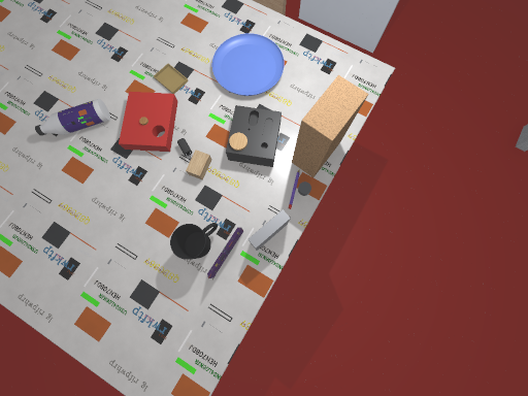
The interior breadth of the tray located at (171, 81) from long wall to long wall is 61 millimetres.
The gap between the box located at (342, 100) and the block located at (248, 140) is 51 millimetres.
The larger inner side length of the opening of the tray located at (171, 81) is 84 millimetres.
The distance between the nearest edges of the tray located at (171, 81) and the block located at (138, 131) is 22 millimetres.
